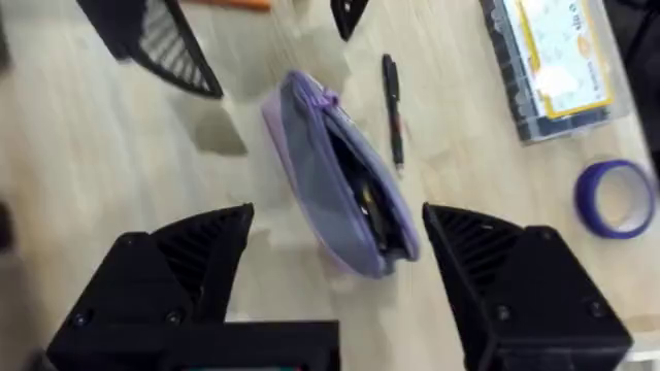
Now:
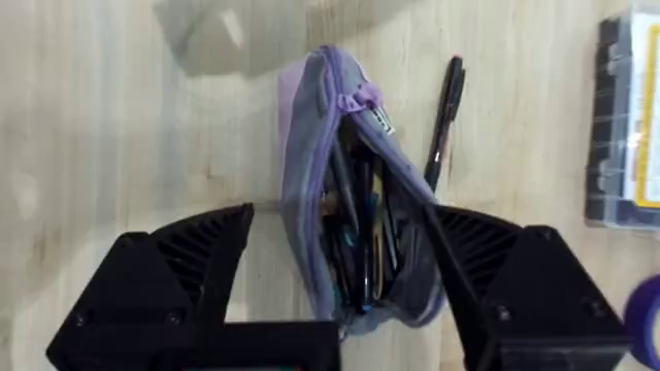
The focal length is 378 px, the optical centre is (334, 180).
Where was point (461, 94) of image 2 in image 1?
[398, 80]
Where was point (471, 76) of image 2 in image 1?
[401, 65]
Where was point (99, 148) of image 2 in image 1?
[143, 206]
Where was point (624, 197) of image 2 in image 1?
[539, 115]
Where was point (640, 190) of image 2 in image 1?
[549, 106]
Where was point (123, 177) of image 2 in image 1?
[168, 222]
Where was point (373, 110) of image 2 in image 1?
[336, 108]
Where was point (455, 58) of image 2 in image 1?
[384, 56]
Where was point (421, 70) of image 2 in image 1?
[363, 72]
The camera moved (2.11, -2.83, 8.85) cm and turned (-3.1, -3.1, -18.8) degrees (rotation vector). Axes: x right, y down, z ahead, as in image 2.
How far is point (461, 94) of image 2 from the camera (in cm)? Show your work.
Same point in image 1: (398, 80)
Lens distortion: small
Without the rotation = (398, 80) rotated by (3.1, 3.1, 18.8) degrees = (453, 87)
Parallax in x = 453 − 461 = -8 px, too small to triangulate
Estimated depth ≈ 33.5 cm
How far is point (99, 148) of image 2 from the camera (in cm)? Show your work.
Same point in image 1: (143, 206)
Lens distortion: small
Without the rotation = (143, 206) rotated by (3.1, 3.1, 18.8) degrees = (172, 127)
Parallax in x = 172 − 99 = 73 px
Pixels from centre = 172 − 334 = -162 px
Depth = (focal length × move right − pixels from centre × move ahead) / parallax = (378 × 2.11 − (-162) × 8.85) / 73 = (797.58 − (-1433.7)) / 73 = 2231.28 / 73 = 30.6 cm
